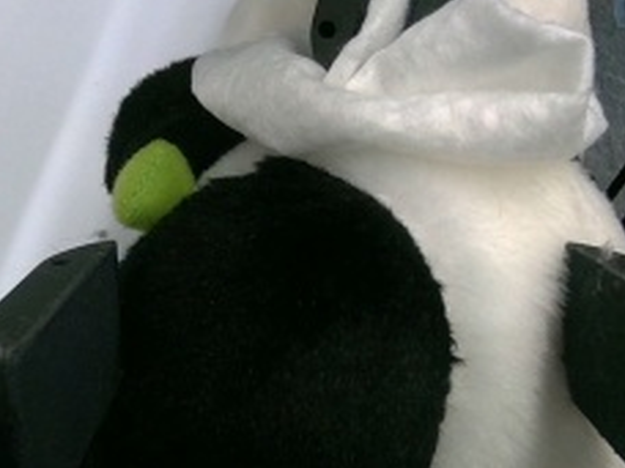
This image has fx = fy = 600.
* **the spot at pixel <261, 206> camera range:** 0.109 m
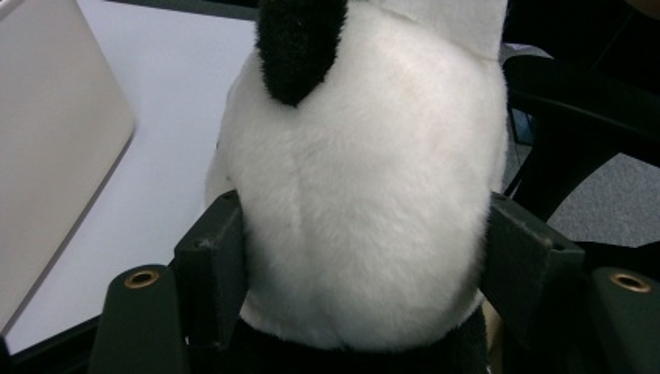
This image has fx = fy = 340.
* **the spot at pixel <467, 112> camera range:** 0.092 m
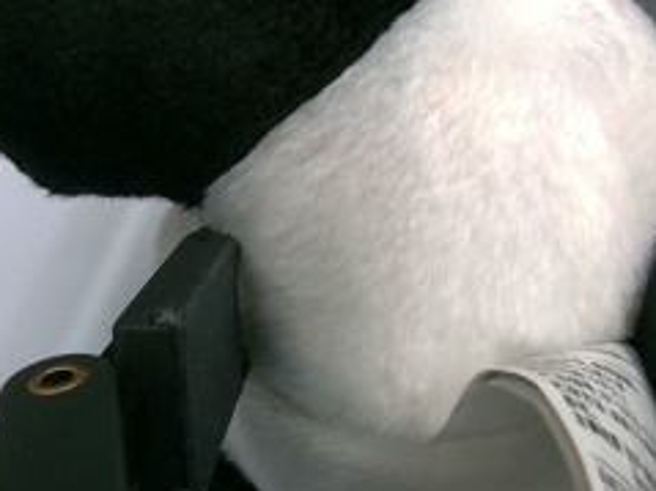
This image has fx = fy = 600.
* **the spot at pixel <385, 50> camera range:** 0.085 m
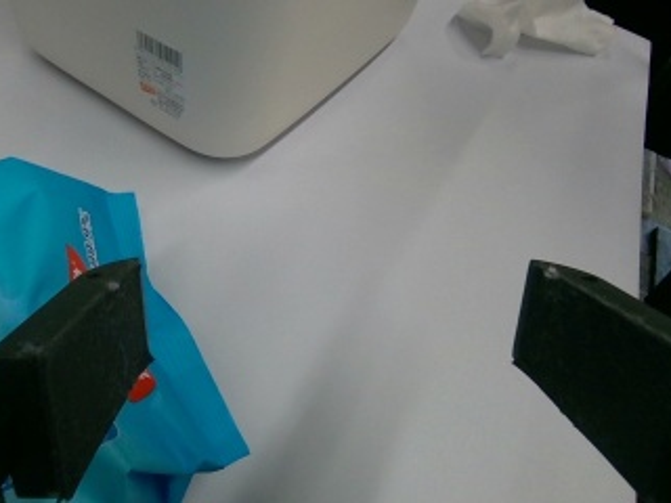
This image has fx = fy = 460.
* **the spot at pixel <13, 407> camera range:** 0.057 m
